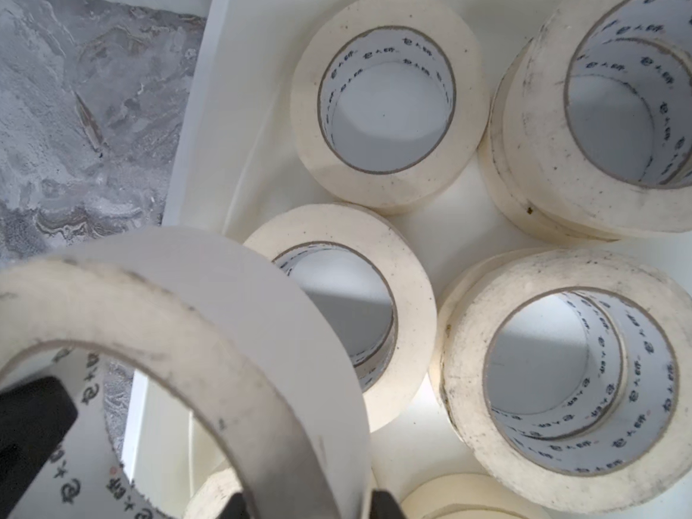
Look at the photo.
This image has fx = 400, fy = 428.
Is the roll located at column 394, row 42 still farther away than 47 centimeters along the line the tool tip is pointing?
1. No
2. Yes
1.
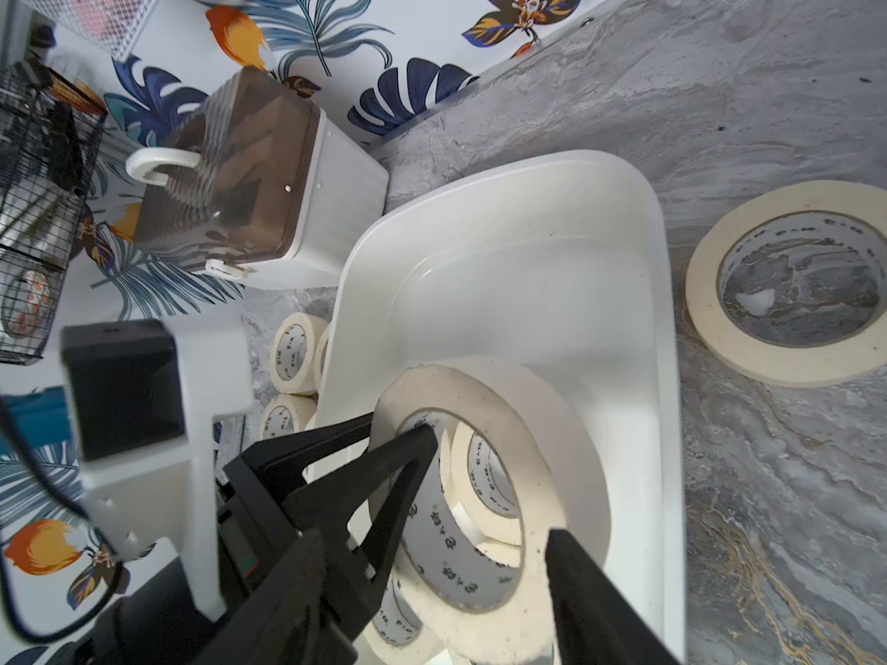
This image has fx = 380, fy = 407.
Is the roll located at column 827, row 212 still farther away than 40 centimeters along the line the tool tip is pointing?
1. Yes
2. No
2.
